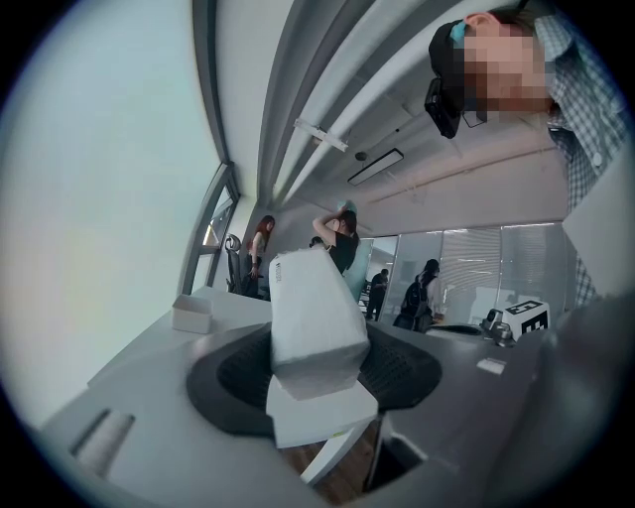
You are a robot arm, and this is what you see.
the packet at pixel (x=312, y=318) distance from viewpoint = 0.3 feet.
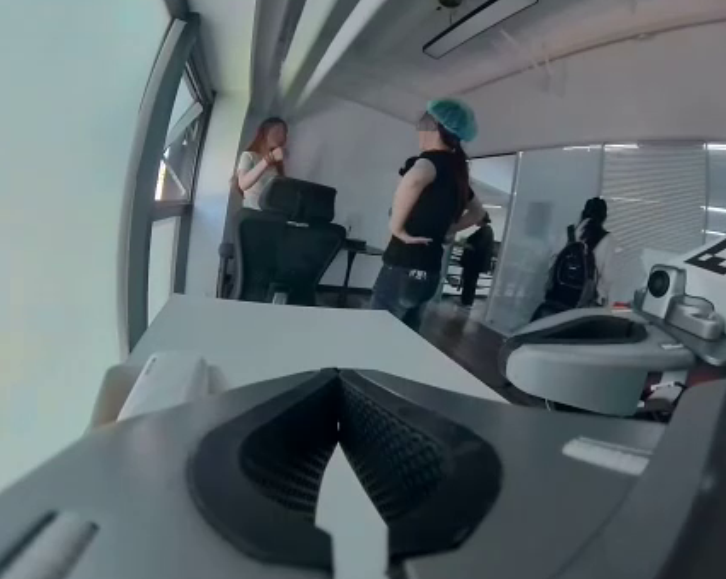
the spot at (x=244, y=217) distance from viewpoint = 3.1 feet.
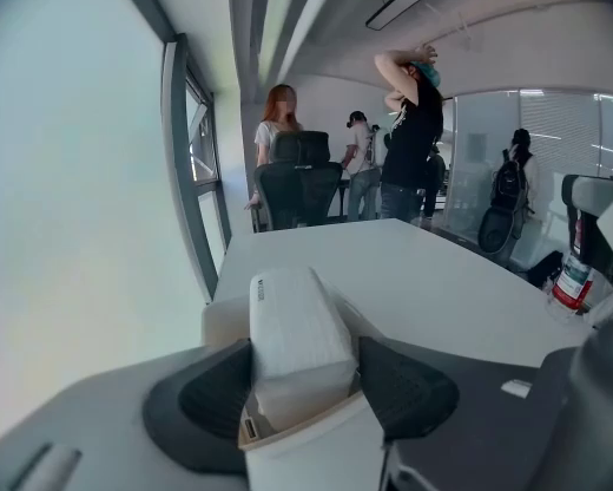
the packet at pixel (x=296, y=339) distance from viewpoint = 0.3 feet.
